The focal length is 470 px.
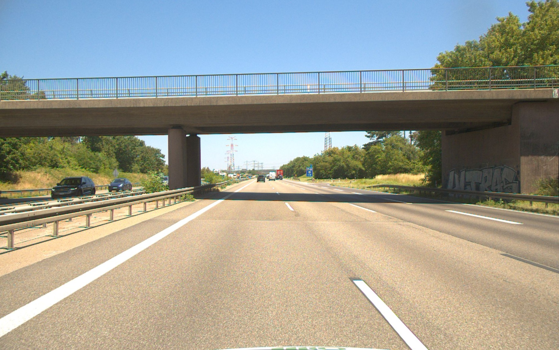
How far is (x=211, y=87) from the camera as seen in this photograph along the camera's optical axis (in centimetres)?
2873

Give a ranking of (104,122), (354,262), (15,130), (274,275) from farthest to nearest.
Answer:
(15,130), (104,122), (354,262), (274,275)

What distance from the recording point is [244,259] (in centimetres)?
874

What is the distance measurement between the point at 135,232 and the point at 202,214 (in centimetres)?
636

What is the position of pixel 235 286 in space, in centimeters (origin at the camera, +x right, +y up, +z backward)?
(-68, -152, -654)

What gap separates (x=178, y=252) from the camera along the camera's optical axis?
9329mm

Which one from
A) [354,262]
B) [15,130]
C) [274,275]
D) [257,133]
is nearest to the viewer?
[274,275]

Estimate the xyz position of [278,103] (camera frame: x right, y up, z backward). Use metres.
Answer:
(-0.33, 3.92, -28.35)

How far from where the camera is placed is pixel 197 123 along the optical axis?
30.7 m

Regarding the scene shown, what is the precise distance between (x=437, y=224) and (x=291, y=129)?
2289 cm

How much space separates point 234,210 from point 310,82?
10.5m

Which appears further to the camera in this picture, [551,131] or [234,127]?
[234,127]

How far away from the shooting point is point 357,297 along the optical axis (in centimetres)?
601

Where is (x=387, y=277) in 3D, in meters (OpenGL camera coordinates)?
(1.59, -1.56, -7.27)

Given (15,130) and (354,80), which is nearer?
(354,80)

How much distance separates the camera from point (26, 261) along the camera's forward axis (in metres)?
8.20

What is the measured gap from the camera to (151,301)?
566cm

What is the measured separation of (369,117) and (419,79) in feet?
12.6

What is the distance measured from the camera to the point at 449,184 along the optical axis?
38535 mm

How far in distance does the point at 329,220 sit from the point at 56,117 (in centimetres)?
2238

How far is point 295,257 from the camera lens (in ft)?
29.2

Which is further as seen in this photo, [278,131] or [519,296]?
[278,131]

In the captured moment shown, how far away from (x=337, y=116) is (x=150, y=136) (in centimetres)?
1821
